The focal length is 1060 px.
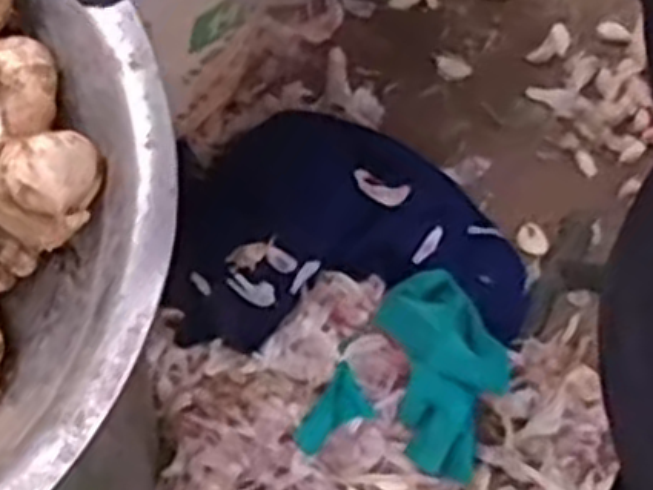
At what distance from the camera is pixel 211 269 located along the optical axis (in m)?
0.745

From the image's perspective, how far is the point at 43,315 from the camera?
420 millimetres

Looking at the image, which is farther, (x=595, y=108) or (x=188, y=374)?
(x=595, y=108)

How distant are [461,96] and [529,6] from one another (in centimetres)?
9.9

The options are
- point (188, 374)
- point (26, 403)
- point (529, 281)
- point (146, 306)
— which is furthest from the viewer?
point (529, 281)

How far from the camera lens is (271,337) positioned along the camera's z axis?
2.411ft

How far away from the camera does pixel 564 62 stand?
2.942 ft

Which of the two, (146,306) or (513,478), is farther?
(513,478)

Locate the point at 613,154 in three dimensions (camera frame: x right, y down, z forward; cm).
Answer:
(22.2, -7.1, 88.1)

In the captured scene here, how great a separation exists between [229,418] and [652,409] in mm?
387

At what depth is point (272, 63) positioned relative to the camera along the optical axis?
2.795 ft

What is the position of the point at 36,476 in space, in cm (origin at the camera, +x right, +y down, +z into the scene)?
(-8.9, 7.2, 31.9)

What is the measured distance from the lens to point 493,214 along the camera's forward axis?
856mm

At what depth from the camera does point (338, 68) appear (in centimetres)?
85.8

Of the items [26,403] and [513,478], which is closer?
[26,403]

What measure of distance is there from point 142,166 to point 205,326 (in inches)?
14.21

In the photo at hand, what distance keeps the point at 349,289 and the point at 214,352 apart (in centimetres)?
10.6

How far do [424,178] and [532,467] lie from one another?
0.716ft

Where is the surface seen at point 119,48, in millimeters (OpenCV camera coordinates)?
(-77, -74, 391)

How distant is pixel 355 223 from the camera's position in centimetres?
75.8

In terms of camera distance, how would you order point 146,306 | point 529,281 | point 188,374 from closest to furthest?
point 146,306 < point 188,374 < point 529,281

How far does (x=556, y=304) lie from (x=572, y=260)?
36 mm

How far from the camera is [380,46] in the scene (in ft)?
2.876
